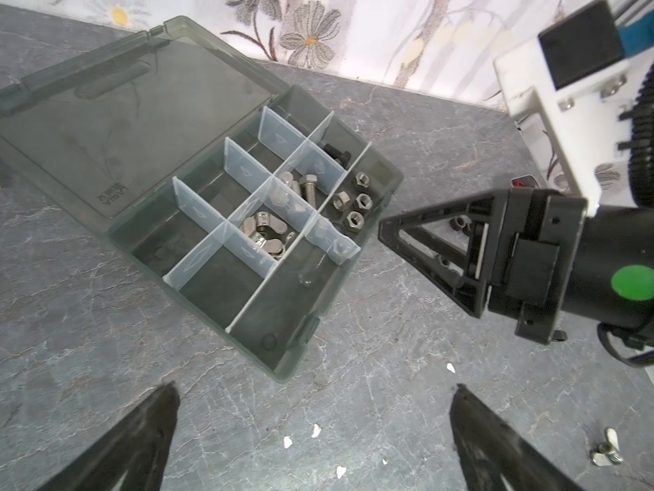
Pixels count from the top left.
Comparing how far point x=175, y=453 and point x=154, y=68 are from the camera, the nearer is point x=175, y=453.
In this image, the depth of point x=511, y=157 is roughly 61.7 cm.
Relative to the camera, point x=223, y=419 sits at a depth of 24.8 cm.
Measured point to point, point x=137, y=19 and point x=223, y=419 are 51.3 cm apart.
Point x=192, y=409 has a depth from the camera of 24.1 cm.
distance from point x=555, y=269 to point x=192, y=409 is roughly 28.0 cm
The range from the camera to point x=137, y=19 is 38.4 cm.
